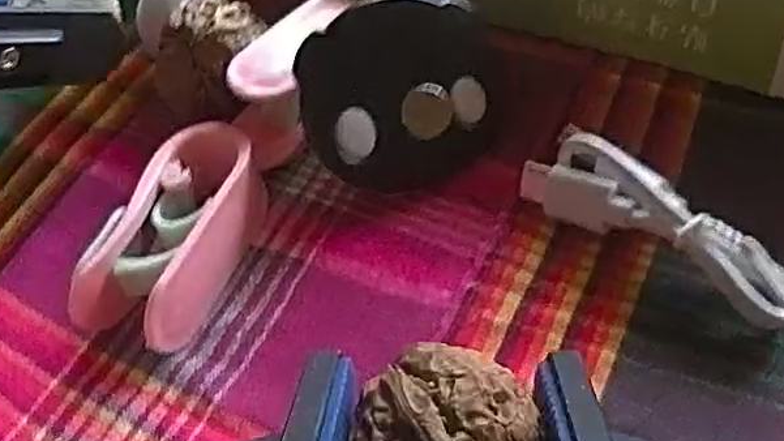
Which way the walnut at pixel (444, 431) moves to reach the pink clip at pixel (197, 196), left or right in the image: left.
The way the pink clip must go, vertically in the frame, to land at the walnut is down.
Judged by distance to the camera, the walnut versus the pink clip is closer.
